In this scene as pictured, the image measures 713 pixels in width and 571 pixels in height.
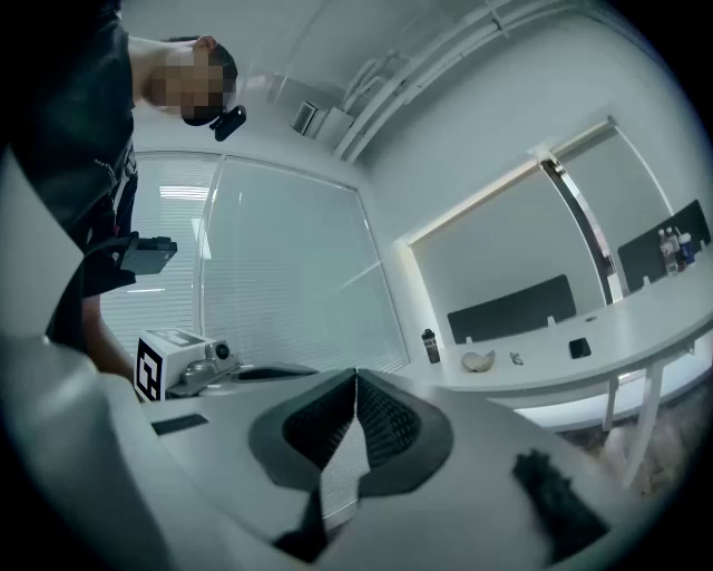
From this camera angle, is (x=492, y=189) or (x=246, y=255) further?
(x=492, y=189)

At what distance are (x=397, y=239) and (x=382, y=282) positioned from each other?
496mm

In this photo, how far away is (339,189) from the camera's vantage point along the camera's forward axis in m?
1.40

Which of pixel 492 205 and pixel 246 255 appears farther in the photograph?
pixel 492 205

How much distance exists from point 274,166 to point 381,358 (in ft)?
5.34

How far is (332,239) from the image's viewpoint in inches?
45.49

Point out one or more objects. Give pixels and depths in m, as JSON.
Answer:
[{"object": "case", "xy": [478, 361], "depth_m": 0.622}]

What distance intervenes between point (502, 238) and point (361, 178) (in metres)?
1.47

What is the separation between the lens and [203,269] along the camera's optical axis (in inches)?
25.61

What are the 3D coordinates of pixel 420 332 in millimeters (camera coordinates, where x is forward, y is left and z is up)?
(1275, -497, -391)

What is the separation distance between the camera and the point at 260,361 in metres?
0.68

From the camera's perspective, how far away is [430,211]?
4.113 ft

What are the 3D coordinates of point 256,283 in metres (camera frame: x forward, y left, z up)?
(0.788, 0.526, 0.002)

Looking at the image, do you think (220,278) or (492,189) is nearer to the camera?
(220,278)

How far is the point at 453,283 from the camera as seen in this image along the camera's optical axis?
123.8 centimetres

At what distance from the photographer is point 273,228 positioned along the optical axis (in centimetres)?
93.6

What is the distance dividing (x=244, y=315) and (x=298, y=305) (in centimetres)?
27.7

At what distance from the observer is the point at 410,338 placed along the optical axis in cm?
120.6
